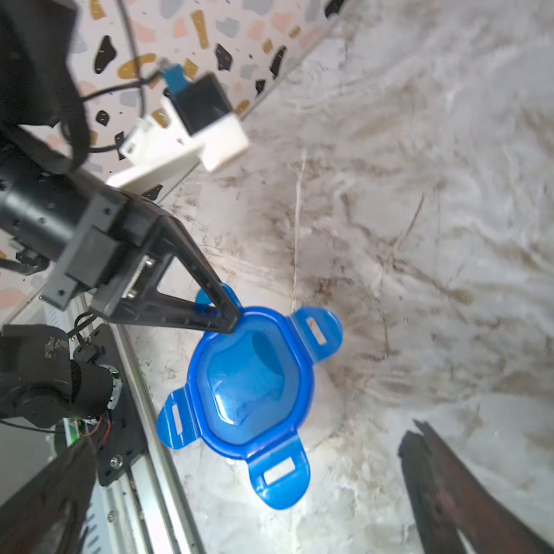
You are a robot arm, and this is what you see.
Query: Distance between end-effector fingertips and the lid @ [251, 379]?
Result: 9.6 centimetres
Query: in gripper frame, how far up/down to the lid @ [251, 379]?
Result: 5.1 centimetres down
